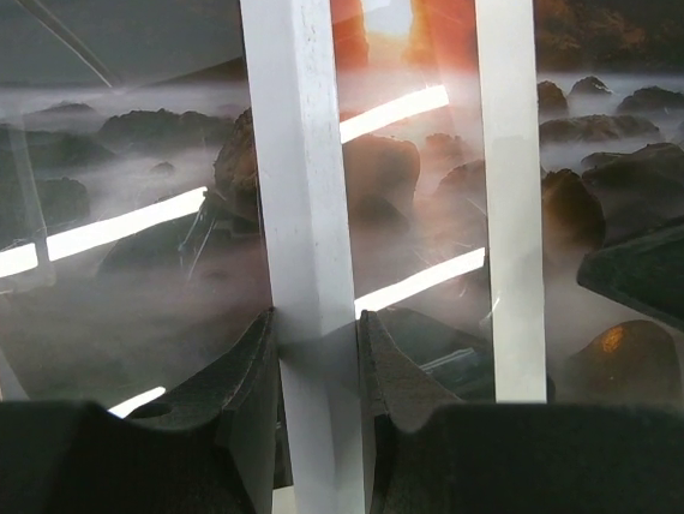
Determine whether point column 490, row 126 is positioned at a distance of less than 35 centimetres from the camera.
Answer:
Yes
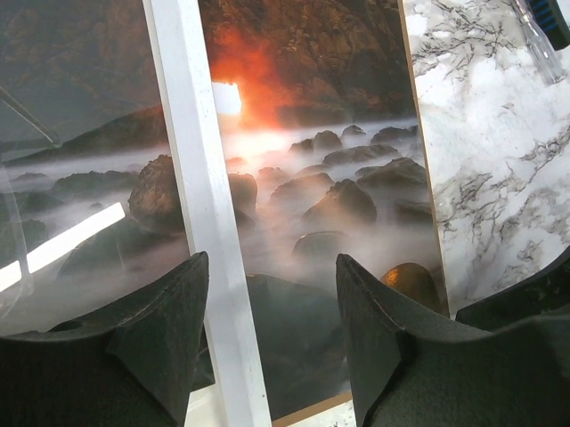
Determine whether point column 184, row 119 is positioned at a distance of less than 10 centimetres from the camera.
Answer:
No
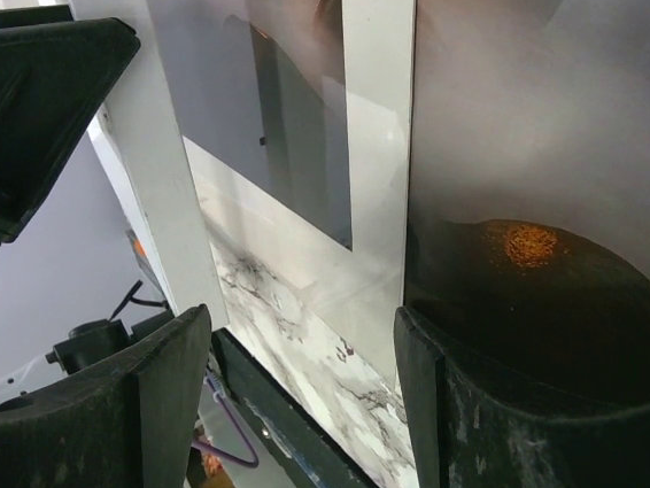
Determine whether point column 542, row 230 is positioned at a distance of less than 20 centimetres from the camera.
Answer:
Yes
